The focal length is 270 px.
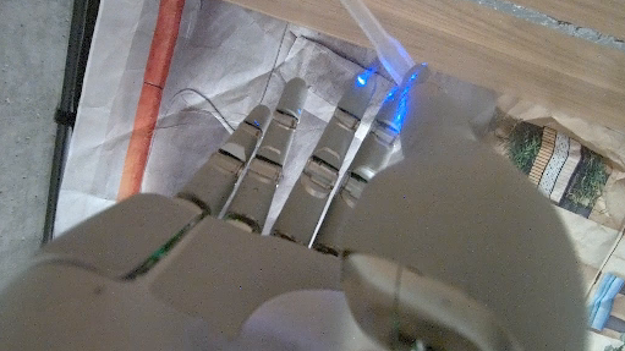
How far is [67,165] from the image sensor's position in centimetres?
50.6

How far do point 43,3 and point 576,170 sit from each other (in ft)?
3.312

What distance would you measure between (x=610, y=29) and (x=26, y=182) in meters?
0.828

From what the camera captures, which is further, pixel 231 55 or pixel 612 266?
pixel 612 266

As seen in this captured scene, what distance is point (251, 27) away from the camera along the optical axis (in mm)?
493

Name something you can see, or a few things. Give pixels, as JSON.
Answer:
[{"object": "pipette", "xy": [355, 7]}]

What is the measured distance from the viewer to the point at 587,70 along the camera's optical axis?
34.0 centimetres

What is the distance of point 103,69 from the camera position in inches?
19.05

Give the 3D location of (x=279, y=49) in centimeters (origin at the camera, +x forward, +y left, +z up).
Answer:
(50.2, 6.2, 21.6)

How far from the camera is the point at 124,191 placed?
52.7cm

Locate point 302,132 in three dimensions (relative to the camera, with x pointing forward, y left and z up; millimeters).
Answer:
(528, 20, 77)

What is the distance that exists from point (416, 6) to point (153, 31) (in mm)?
449

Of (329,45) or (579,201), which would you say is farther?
(579,201)

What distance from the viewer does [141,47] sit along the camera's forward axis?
48.7 centimetres

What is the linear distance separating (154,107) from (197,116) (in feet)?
0.266

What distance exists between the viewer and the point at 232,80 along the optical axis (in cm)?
50.8

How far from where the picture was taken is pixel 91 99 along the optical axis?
0.491 metres

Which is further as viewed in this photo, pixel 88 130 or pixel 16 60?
pixel 88 130
